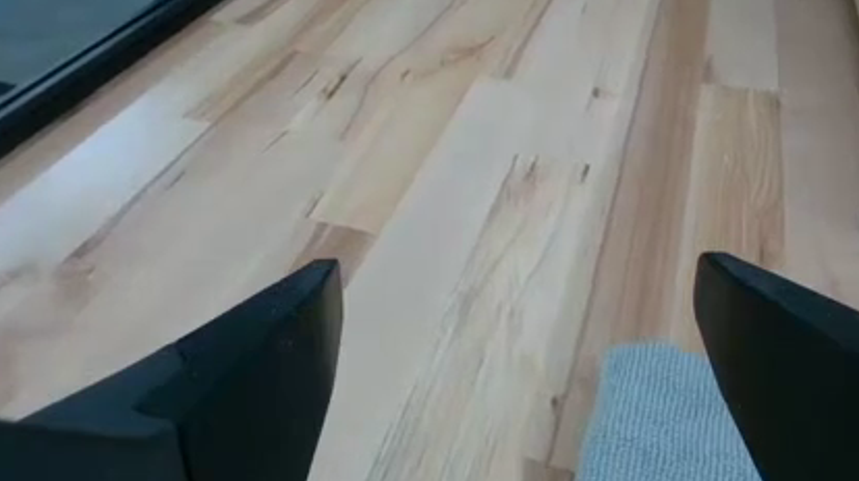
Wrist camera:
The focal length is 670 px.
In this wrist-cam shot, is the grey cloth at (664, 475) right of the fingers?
yes

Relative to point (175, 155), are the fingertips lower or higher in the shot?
lower

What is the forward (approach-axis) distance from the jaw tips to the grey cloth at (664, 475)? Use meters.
around 0.055 m

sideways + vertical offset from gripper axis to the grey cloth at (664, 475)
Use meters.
right by 0.051 m and down by 0.094 m

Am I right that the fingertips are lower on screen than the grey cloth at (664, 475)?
no

